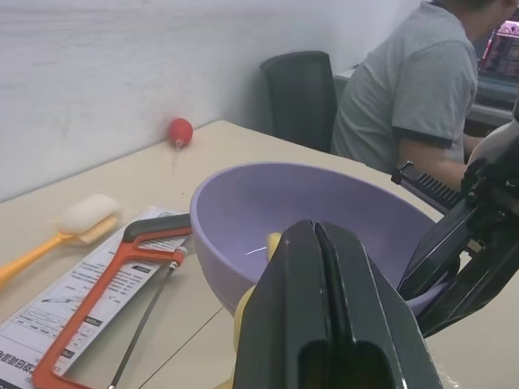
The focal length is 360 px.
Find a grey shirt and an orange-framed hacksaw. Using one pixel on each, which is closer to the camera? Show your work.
Grey shirt: pixel (413, 83), depth ~ 80.1 cm
Orange-framed hacksaw: pixel (89, 302), depth ~ 34.8 cm
Compare the depths: 34.8 < 80.1
Closer to the camera: orange-framed hacksaw
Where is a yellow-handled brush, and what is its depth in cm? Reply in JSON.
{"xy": [63, 230], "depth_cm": 43.6}
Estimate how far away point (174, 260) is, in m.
0.401
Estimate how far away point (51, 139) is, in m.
0.577
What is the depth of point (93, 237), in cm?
44.1
